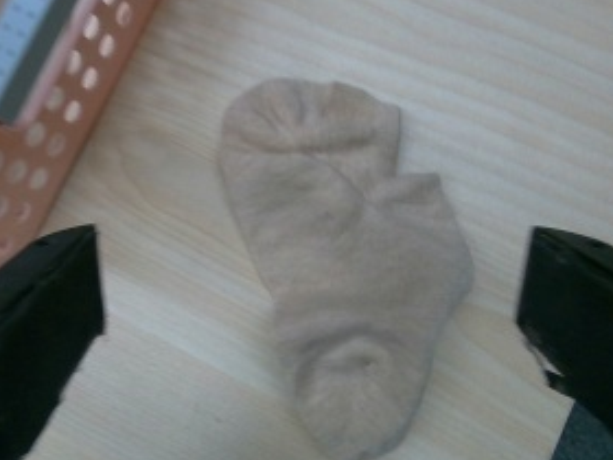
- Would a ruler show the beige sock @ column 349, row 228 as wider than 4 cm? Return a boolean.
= True
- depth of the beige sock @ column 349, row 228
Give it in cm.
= 19.8
